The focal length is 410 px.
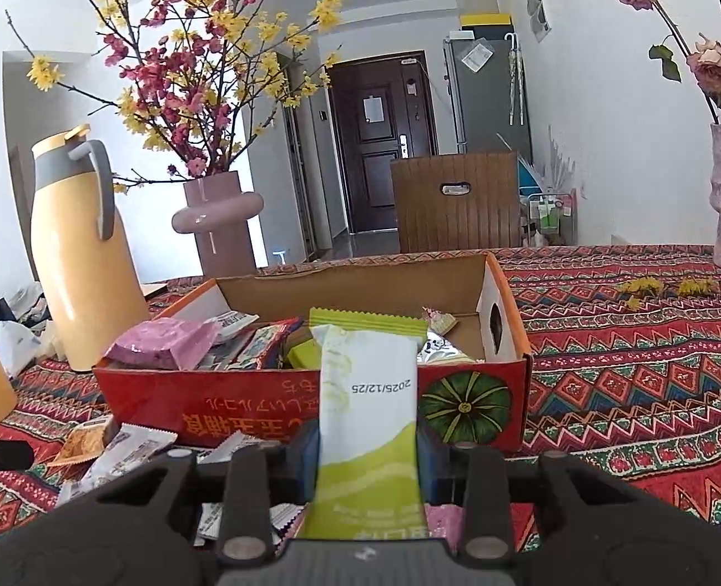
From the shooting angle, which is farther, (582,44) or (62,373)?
(582,44)

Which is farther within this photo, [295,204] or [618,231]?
[295,204]

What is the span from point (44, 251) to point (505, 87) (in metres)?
3.085

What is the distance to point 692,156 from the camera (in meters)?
0.753

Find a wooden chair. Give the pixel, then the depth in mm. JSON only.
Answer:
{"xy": [455, 200], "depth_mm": 1215}

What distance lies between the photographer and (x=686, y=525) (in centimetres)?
4.5

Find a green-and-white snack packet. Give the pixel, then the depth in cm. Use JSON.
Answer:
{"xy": [367, 407], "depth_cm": 12.5}

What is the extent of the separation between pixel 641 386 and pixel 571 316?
15.0cm

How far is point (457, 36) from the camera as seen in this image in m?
2.630

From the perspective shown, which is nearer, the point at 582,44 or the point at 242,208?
the point at 242,208

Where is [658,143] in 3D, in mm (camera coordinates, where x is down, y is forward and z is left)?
(-467, 931, -870)

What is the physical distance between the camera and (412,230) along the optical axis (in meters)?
1.272

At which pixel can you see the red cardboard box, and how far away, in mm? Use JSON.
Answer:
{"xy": [233, 412], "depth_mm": 262}

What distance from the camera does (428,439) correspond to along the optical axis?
110mm

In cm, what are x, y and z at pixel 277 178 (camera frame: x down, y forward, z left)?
(-94.9, 327.1, 68.2)

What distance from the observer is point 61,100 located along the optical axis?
9.257ft

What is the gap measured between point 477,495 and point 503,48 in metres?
3.300

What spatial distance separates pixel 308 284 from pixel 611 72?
1.427 meters

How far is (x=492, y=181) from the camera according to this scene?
117.2cm

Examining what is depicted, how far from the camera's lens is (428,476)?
0.313 feet
